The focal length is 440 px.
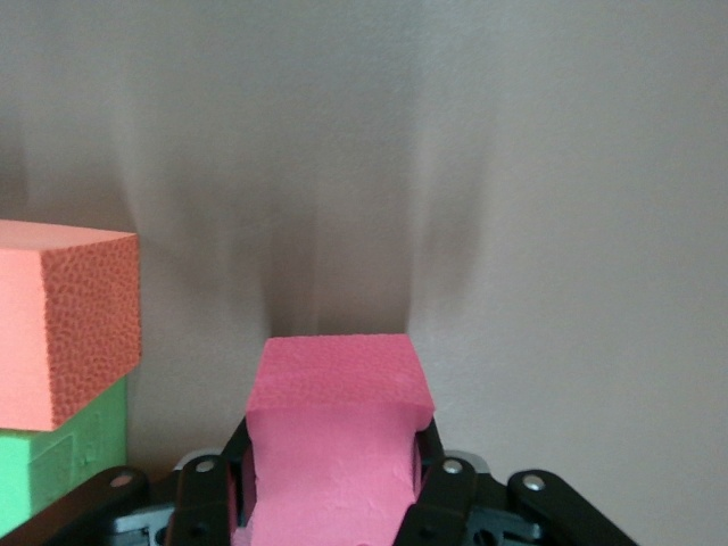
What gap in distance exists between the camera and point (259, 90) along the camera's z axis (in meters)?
0.175

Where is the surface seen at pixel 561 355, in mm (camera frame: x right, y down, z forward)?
(88, 35, 200)

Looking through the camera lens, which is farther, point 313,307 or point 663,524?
point 663,524

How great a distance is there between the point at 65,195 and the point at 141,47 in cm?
6.9

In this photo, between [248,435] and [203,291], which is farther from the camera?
[203,291]

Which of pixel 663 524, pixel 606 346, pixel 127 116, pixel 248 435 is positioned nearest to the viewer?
pixel 248 435

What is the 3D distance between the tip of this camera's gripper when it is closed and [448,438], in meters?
0.067

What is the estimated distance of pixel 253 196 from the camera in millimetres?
184

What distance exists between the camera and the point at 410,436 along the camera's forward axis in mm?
131

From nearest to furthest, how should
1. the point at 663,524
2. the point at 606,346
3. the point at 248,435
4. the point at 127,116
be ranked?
the point at 248,435
the point at 127,116
the point at 606,346
the point at 663,524

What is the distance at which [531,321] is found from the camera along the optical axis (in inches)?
7.72

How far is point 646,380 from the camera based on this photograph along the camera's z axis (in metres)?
0.202

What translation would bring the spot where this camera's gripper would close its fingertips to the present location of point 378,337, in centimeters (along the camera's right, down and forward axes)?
(1.4, -3.9, 0.5)

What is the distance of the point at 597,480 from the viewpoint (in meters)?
0.213

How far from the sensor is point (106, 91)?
0.175m

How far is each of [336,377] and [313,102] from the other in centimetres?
10.9

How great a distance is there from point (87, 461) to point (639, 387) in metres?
0.243

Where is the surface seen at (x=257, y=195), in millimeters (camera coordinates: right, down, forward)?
(-46, -35, 184)

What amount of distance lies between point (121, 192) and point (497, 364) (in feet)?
0.590

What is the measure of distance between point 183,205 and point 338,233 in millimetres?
66

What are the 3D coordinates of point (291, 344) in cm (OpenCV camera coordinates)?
(-2.8, 2.5, 16.4)

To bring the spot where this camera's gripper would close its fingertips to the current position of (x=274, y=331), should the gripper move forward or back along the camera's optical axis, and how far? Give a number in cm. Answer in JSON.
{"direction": "forward", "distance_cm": 3.2}

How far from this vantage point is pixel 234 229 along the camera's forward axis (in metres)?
0.187

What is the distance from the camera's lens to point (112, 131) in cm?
17.9

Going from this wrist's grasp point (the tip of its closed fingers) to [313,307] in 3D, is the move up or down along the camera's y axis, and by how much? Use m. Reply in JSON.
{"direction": "up", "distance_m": 0.049}

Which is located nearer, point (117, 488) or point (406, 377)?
point (117, 488)

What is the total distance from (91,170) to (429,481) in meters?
0.177
